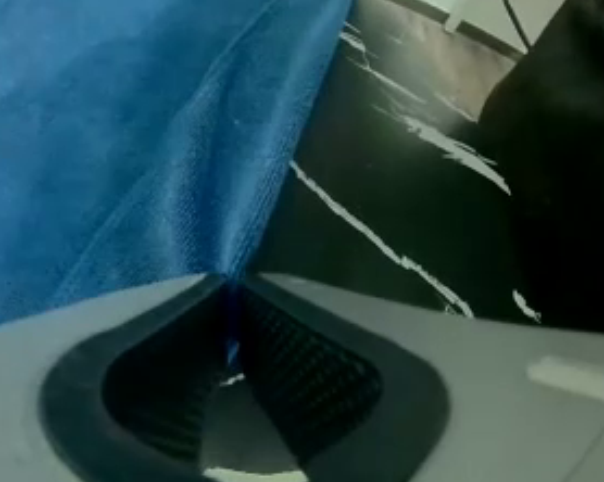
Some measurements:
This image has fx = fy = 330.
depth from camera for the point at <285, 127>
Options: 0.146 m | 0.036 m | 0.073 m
0.146 m
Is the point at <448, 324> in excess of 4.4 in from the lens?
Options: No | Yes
No
